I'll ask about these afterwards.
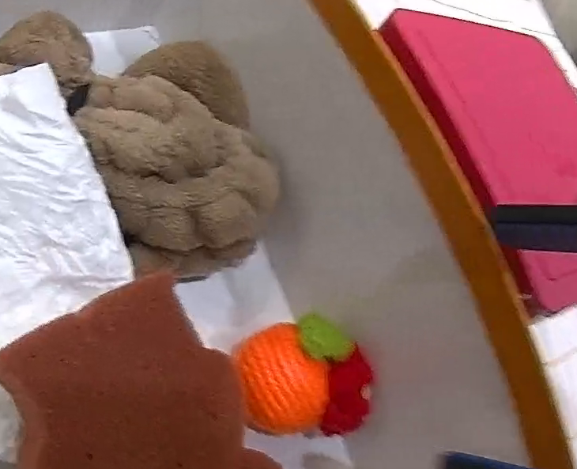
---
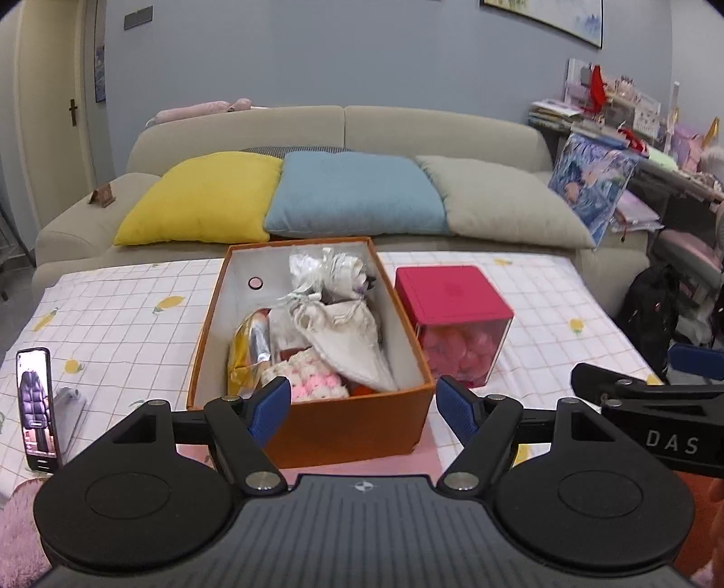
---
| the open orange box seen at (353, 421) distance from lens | 28.5 centimeters |
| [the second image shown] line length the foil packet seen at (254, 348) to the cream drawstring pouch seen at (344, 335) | 10.8 centimeters |
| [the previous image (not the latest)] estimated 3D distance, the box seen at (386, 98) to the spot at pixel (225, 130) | 6.4 centimeters |
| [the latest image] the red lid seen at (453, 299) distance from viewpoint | 38.4 centimeters |
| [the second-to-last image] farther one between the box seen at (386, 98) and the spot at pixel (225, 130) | the spot at pixel (225, 130) |
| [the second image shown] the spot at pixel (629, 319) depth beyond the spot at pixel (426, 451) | 47.6 centimeters |
